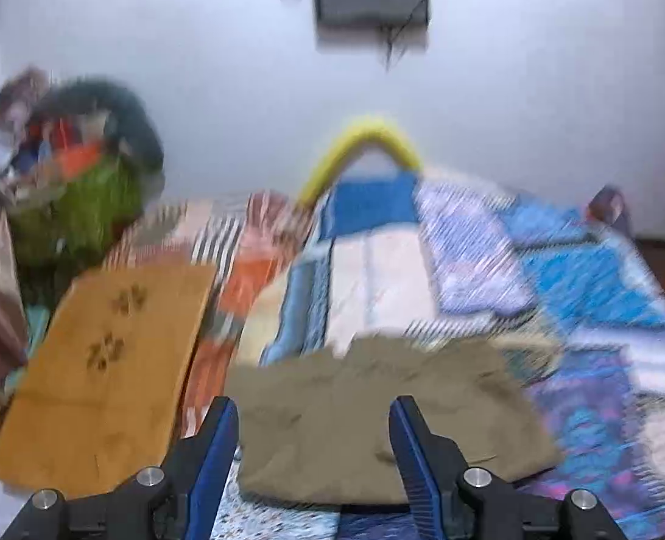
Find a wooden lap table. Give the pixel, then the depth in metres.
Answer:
[110,369], 0.499 metres

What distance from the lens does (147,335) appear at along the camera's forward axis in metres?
0.562

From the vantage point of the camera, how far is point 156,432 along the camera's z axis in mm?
418

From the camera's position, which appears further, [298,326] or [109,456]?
[298,326]

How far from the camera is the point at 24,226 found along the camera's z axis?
105.5cm

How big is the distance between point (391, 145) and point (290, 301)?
1059mm

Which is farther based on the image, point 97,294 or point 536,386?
point 97,294

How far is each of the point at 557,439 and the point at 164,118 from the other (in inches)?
63.65

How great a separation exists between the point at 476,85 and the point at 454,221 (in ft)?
3.215

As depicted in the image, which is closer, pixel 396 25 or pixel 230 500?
pixel 230 500

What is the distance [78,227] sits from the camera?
3.655 feet

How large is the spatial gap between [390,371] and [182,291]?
445mm

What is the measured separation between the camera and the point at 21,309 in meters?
1.053

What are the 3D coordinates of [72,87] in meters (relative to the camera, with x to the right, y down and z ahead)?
(-0.999, -0.758, 1.080)

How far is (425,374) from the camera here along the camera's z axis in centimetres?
37.4

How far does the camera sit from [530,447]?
0.972 feet

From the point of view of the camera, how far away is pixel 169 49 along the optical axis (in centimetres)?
119.4

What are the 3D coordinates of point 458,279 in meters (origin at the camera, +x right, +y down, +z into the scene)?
(0.206, 0.013, 0.586)

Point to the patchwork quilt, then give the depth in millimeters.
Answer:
(585, 297), 502 millimeters

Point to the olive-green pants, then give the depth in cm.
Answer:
(372,417), 33.3 cm
